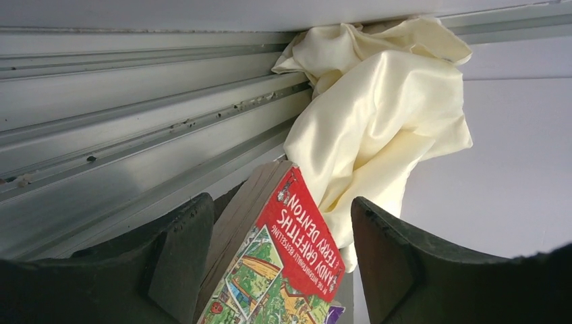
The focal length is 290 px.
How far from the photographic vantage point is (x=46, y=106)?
12.9 centimetres

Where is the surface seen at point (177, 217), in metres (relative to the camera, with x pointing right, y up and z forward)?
(-0.039, -0.019, 0.104)

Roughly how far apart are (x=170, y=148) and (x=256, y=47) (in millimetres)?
156

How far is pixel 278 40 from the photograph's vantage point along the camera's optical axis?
0.302 metres

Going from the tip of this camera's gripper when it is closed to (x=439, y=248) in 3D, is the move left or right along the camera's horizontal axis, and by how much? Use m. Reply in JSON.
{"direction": "right", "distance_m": 0.043}

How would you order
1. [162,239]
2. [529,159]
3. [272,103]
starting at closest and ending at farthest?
1. [162,239]
2. [272,103]
3. [529,159]

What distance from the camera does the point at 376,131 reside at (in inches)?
11.15

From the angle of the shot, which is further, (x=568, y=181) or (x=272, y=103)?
(x=568, y=181)

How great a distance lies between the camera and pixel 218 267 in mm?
143

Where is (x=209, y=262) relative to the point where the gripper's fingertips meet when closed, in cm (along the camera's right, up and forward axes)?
(-3.6, -3.2, -0.2)

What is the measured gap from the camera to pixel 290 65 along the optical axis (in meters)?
0.289

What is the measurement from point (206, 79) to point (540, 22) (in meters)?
0.312

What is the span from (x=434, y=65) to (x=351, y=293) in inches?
15.18

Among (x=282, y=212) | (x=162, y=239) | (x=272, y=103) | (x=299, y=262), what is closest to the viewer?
(x=162, y=239)

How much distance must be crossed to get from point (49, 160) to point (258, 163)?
131 mm

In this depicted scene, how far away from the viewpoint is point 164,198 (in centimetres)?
16.0

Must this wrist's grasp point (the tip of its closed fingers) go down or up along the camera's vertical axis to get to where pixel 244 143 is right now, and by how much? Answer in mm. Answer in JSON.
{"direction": "up", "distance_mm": 33}

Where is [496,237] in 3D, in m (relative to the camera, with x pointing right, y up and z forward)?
(0.281, -0.098, 0.384)

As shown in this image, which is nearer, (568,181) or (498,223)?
(568,181)

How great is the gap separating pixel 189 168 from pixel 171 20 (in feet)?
0.292

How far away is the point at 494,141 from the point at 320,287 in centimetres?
28.3

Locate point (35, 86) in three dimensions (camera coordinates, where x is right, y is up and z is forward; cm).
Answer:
(-11.1, 3.4, 12.8)

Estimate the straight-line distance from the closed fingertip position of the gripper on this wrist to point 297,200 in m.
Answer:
0.041

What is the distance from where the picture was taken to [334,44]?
0.266m

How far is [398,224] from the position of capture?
9.8 cm

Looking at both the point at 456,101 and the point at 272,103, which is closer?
the point at 272,103

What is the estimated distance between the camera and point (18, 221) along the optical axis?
4.22 inches
